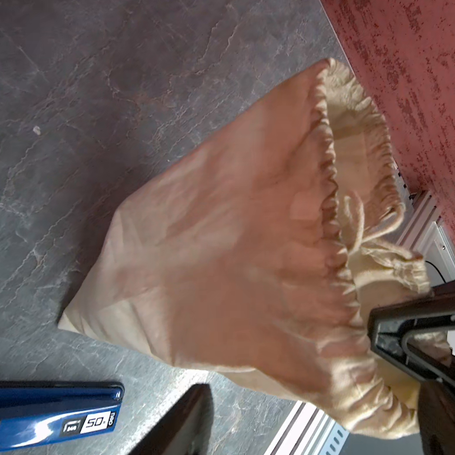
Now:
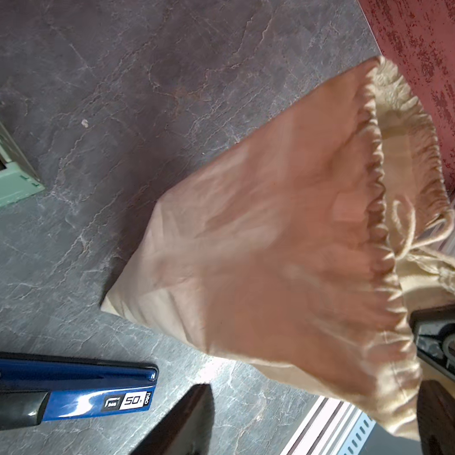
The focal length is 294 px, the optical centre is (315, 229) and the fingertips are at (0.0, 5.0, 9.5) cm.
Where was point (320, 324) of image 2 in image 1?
[279, 324]
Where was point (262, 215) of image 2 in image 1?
[222, 217]
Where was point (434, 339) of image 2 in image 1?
[393, 337]
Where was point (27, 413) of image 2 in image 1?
out of view
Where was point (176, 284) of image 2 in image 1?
[139, 294]
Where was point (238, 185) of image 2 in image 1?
[197, 188]
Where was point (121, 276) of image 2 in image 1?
[80, 290]
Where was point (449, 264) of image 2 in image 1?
[400, 255]
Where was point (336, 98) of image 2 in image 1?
[290, 99]
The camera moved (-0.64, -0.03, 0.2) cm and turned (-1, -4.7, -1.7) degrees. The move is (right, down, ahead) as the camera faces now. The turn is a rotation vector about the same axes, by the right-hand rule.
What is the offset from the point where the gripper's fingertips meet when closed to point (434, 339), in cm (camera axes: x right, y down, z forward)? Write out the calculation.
Same point in image 1: (393, 337)
Lens distortion: small
Corrected for the turn = (393, 337) rotated by (1, 4.7, 1.7) degrees = (416, 337)
Shift in x = 416 - 434 = -18 px
Pixels from centre = 416 - 315 = 101 px
Depth = (focal length * move right - pixels from centre * move ahead) / shift = (294 * (-0.64) - 101 * 0.2) / (-18) = (-188.16 - 20.2) / (-18) = -208.36 / (-18) = 11.6 cm
Right of the camera: about 4.7 cm
Down from the camera: about 4.1 cm
From the fingertips = (right, down, depth) - fingertips = (4.7, 4.1, 11.6) - (0.0, 5.0, 9.5) = (4.7, -0.9, 2.1) cm
Would closing now pinch that exact spot? no
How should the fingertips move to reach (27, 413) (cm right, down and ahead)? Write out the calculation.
Same point in image 1: out of view, so can't triangulate
Depth: about 22.1 cm
Right of the camera: about -21.8 cm
Down from the camera: about 13.0 cm
From the fingertips = (right, down, depth) - fingertips = (-21.8, 13.0, 22.1) - (0.0, 5.0, 9.5) = (-21.8, 8.0, 12.6) cm
Would closing now pinch that exact spot? no
